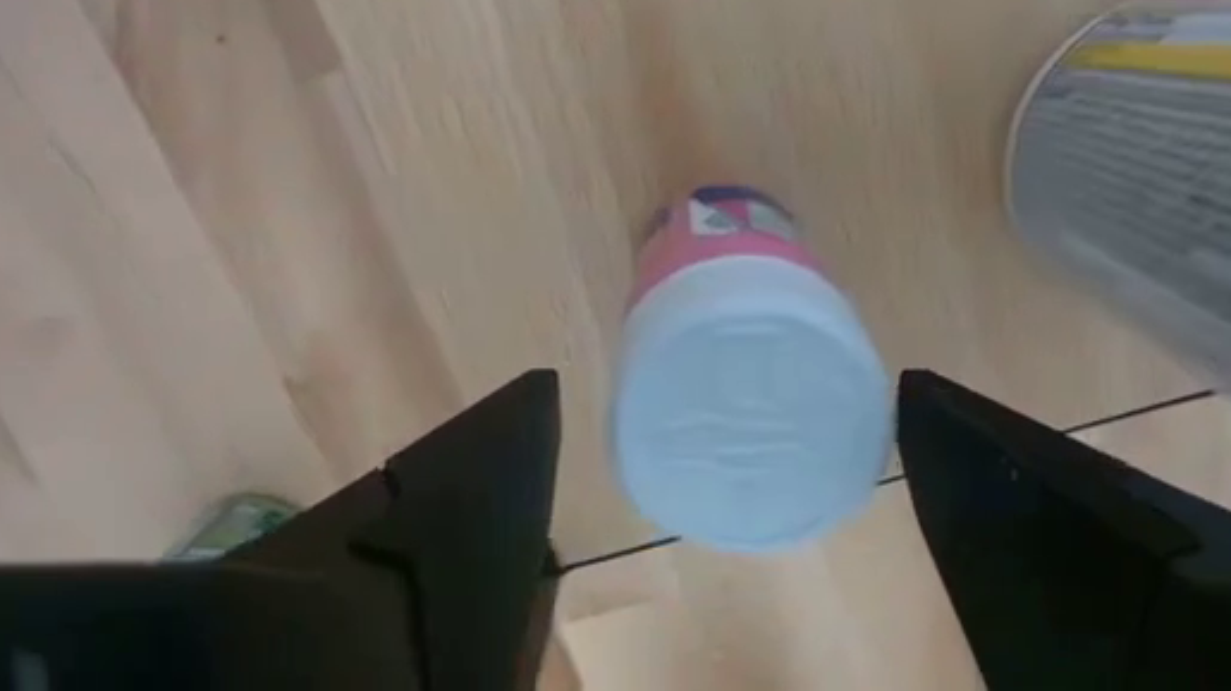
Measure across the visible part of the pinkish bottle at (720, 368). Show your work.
True span ≈ 3.4 cm
Opposite edges: (617, 368), (883, 368)
Apparent span = 883 − 617 = 266 px
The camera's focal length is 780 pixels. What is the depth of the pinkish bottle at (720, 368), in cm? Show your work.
Depth = focal length × true span / apparent span = 780 × 3.4 / 266 = 10.0 cm
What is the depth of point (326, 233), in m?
0.224
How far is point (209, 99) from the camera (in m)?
0.213
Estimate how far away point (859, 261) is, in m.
0.177
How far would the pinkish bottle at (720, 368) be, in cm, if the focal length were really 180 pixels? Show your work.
Depth = focal length × true span / apparent span = 180 × 3.4 / 266 = 2.3 cm
